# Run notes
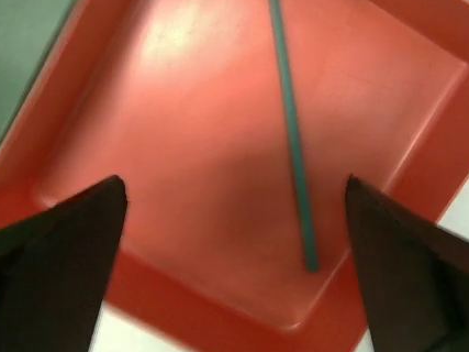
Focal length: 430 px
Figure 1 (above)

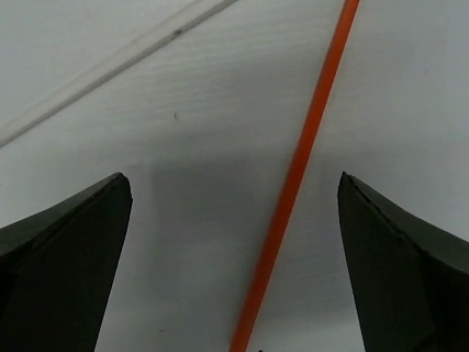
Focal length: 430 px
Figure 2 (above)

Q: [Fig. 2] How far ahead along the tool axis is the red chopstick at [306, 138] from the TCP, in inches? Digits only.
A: 1.0
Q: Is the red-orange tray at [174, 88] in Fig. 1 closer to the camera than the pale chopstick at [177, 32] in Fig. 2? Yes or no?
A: No
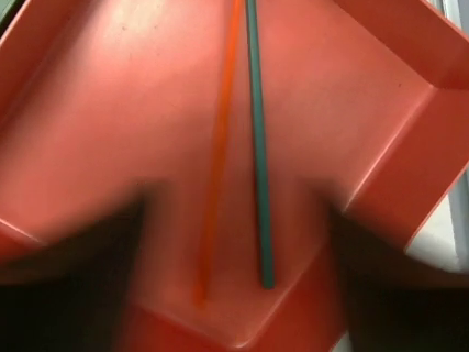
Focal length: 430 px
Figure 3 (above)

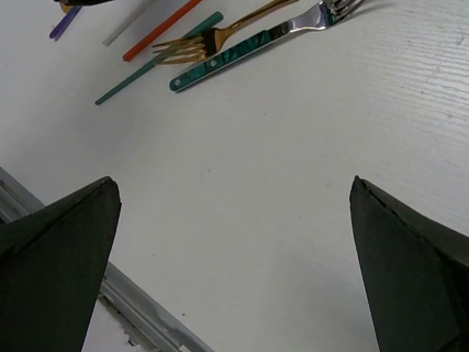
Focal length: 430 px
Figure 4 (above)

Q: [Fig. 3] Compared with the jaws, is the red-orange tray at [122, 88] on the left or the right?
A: left
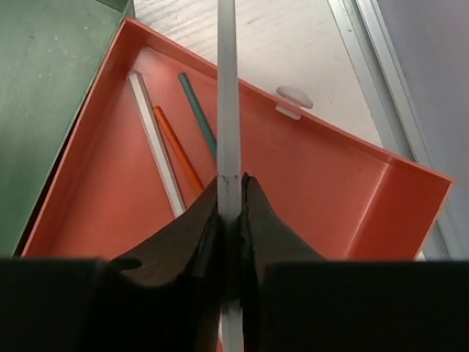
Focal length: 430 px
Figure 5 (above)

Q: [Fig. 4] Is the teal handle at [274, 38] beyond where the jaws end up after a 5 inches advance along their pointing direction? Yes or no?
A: Yes
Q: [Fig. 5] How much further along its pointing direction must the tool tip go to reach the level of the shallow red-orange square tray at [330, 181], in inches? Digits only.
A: 2.8
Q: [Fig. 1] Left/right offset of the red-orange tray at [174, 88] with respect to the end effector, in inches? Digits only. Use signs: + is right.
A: -1.5
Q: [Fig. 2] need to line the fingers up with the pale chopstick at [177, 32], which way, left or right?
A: left
